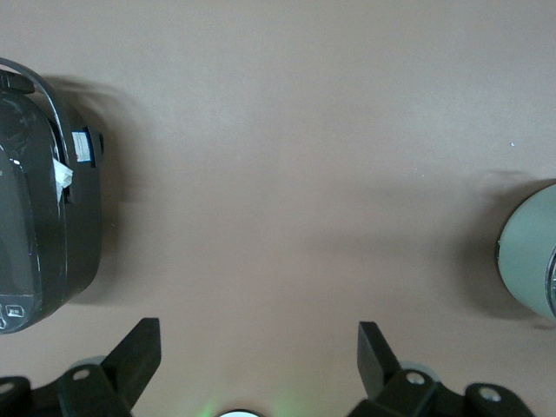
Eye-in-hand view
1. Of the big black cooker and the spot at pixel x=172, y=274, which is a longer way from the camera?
the spot at pixel x=172, y=274
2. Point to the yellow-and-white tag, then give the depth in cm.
not visible
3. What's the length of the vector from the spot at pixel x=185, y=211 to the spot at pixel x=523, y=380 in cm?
74.6 cm
